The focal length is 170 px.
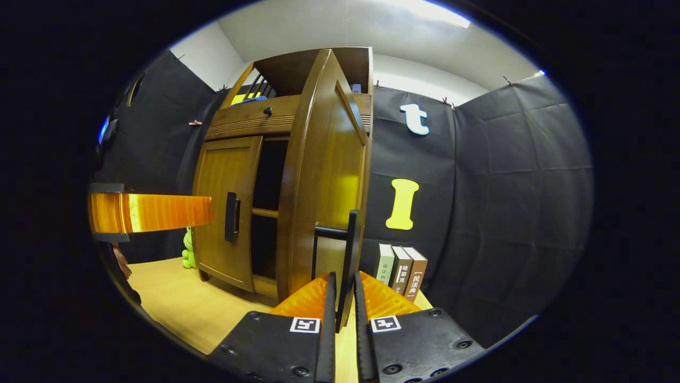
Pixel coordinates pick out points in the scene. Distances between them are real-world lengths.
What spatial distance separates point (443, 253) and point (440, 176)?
52.2 centimetres

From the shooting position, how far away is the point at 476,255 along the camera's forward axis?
573 mm

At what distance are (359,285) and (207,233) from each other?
1.777 feet

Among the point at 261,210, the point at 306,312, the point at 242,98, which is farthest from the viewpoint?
the point at 242,98

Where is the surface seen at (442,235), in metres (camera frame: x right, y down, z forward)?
(0.601, 0.273, 0.850)

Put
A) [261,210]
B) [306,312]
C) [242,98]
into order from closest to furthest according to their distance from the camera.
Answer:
[306,312] < [261,210] < [242,98]

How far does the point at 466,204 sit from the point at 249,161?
99.8cm

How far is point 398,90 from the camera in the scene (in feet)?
2.94

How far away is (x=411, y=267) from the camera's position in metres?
0.38

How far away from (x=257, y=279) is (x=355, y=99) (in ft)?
2.14

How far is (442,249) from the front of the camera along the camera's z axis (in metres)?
0.85

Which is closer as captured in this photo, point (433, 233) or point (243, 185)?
point (243, 185)

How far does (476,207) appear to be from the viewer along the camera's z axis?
65.2 cm

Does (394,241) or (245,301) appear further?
(394,241)

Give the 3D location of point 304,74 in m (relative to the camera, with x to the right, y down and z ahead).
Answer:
(-0.187, -0.710, 0.648)

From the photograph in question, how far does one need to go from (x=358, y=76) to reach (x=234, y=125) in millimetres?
638

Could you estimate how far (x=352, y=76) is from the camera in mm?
651

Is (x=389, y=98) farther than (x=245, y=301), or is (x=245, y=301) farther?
(x=389, y=98)

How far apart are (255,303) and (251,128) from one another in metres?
0.66

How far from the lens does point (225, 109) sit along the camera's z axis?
430mm

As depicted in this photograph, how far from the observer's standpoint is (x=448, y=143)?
33.49 inches

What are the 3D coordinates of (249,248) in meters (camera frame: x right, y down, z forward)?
(-0.255, 0.167, 0.403)

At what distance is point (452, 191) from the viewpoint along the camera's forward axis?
0.85m
